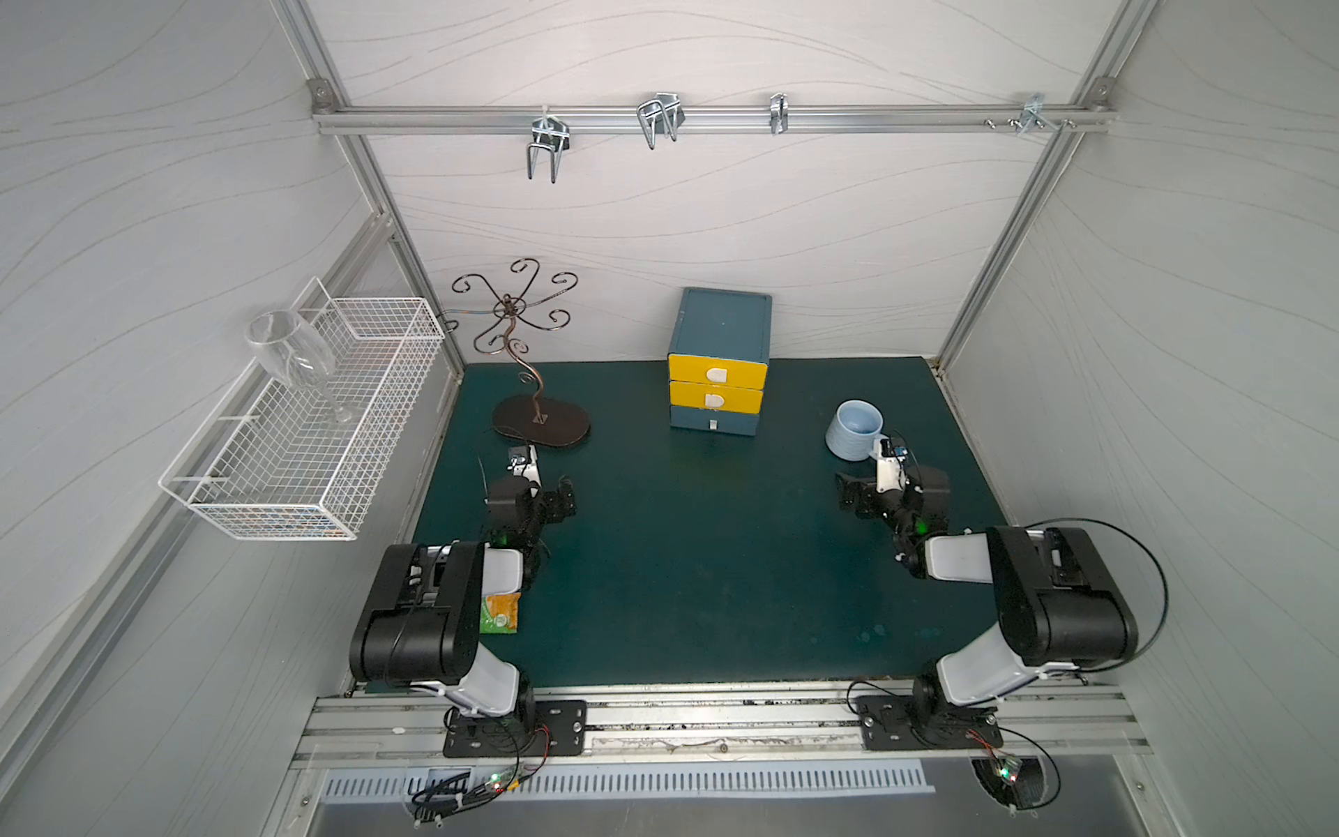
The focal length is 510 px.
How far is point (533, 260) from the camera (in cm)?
95.1
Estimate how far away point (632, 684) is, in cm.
79.7
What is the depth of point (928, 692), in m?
0.674
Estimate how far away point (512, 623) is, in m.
0.833
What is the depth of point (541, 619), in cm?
85.2
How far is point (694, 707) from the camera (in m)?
0.779
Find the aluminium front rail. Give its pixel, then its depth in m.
(352, 729), 0.763 m
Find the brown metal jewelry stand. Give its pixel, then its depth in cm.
(524, 418), 110.7 cm
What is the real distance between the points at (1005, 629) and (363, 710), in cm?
88.7
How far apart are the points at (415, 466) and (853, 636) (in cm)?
93.0
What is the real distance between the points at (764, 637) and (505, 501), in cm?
47.0
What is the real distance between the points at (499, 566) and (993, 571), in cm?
55.7
